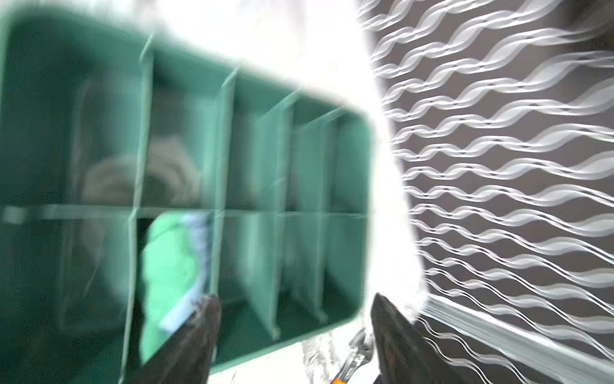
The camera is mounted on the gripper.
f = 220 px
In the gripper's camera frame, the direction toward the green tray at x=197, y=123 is up.
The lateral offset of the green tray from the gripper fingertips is 108 mm to the left.
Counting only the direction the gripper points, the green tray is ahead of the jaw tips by 186 mm.
